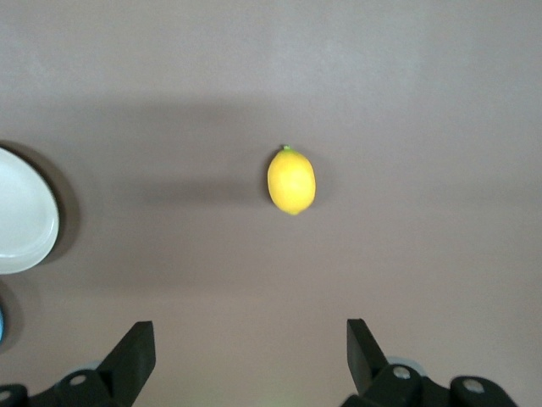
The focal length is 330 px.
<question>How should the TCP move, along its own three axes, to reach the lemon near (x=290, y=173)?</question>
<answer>3.5 cm right, 7.0 cm up, 24.9 cm forward</answer>
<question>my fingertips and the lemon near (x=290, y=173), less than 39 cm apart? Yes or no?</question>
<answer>yes</answer>
